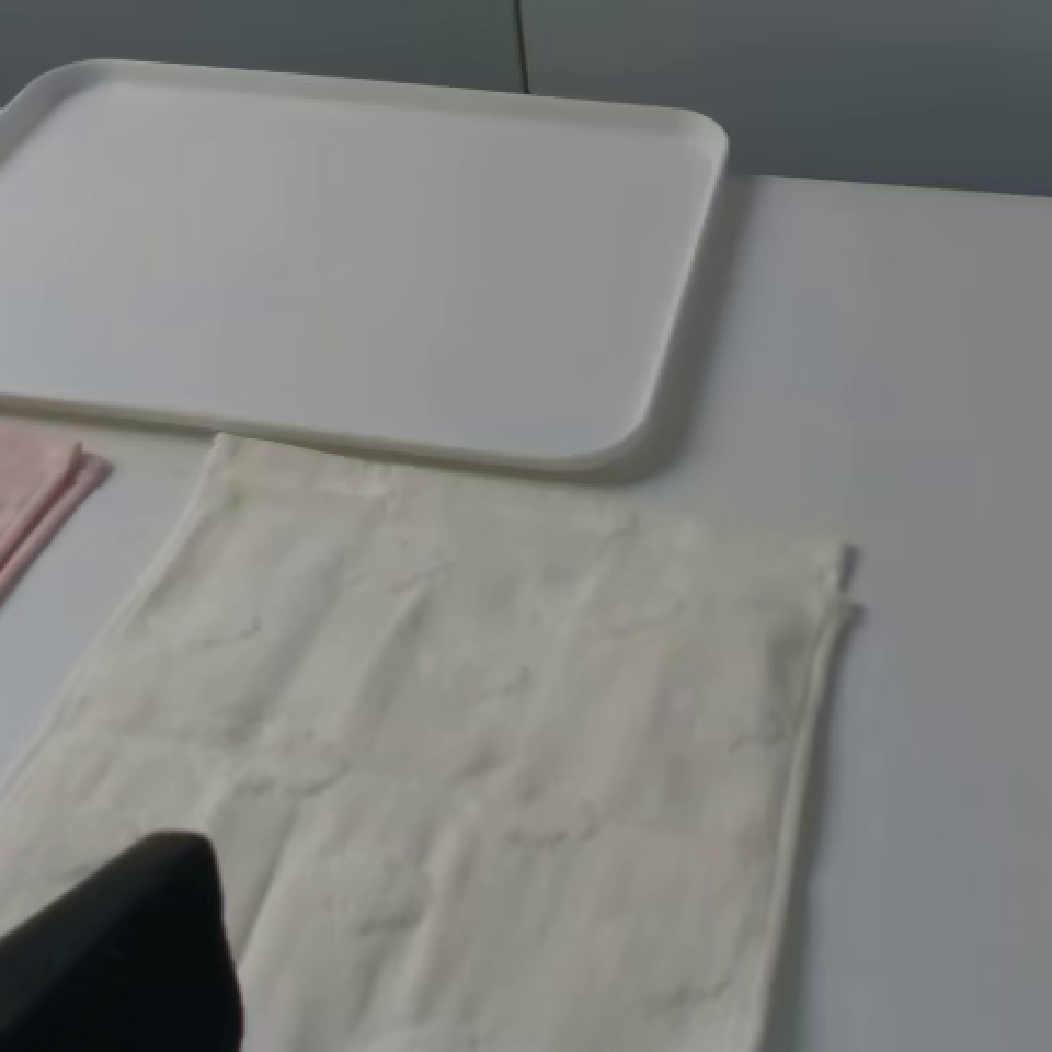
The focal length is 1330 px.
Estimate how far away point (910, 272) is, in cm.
61.4
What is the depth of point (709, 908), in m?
0.399
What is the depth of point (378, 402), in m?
0.561
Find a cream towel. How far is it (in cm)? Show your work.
Location: (478, 748)
Edges: (59, 700), (796, 847)
Apparent size = √((796 − 59)² + (847 − 700)²) = 752 px
True size ≈ 24.9 cm
Depth = focal length × true size / apparent size = 1330 × 24.9 / 752 = 44.0 cm
